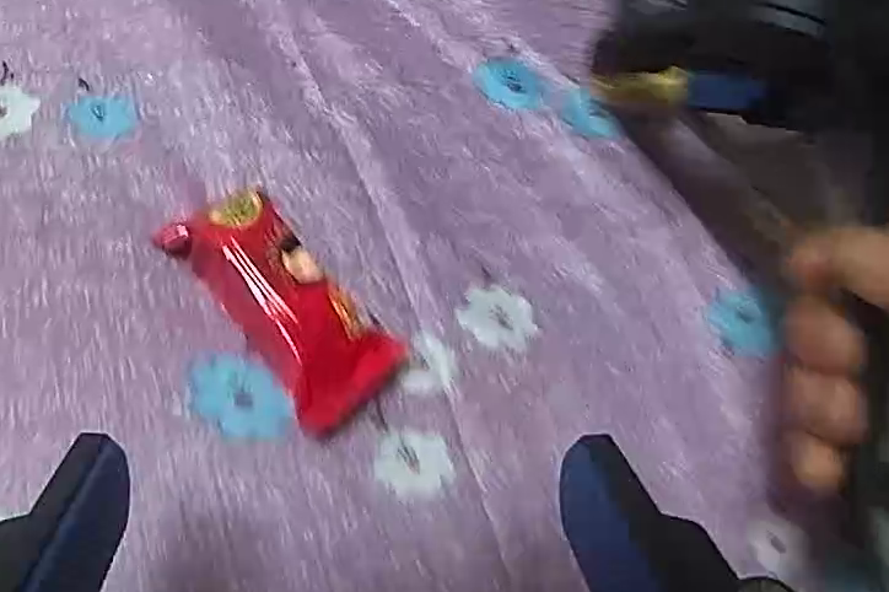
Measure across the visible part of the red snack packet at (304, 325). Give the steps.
Physical size ≈ 6.3 cm
Edge pixels: (209, 205), (368, 405)
Size in the image = √((368 − 209)² + (405 − 205)²) = 256 px
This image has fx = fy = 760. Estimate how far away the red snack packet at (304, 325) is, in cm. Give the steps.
Depth = focal length × physical size ÷ size in the image = 760 × 6.3 ÷ 256 = 18.7 cm
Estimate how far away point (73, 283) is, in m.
0.180
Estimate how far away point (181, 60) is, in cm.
22.9
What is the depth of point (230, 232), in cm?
18.5
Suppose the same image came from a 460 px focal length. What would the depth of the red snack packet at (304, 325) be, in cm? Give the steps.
Depth = focal length × physical size ÷ size in the image = 460 × 6.3 ÷ 256 = 11.3 cm
